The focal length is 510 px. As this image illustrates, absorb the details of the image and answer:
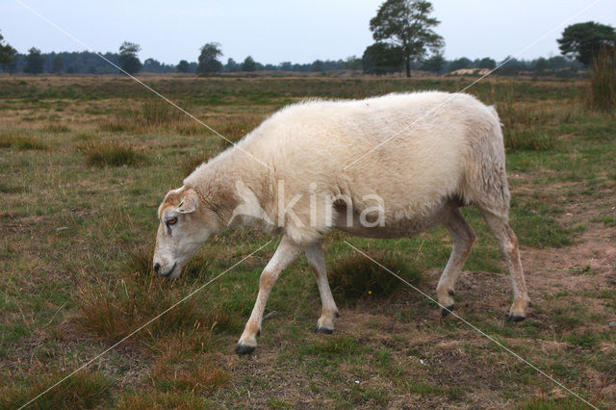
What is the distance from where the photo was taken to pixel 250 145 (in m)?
4.22

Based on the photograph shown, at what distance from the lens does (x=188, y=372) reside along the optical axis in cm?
345

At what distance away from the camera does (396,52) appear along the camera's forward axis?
57781mm

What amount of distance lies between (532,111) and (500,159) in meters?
11.0

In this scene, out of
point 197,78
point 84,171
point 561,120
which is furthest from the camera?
point 197,78

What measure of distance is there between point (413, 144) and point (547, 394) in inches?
78.0

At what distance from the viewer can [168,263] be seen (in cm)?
416

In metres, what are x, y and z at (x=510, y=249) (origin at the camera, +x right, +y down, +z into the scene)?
(1.75, 0.39, 4.44)

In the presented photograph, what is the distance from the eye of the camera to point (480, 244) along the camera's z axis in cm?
623

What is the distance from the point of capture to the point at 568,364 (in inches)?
143

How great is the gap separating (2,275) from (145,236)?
158cm

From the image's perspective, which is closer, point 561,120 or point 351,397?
point 351,397

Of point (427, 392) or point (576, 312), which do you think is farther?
point (576, 312)

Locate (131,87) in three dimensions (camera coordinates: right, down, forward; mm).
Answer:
(-14385, -9603, 41750)

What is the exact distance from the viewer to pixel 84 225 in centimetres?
645

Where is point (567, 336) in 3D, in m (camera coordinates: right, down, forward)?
(2.04, 1.04, 4.04)

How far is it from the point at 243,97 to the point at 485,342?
31058 millimetres

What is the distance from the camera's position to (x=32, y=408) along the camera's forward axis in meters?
3.05

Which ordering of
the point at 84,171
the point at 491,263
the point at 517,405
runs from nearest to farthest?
1. the point at 517,405
2. the point at 491,263
3. the point at 84,171

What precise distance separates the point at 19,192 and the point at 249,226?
16.6 feet

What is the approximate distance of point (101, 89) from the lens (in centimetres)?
4028

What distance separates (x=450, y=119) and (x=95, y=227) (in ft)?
14.8

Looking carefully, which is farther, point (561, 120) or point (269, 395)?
point (561, 120)
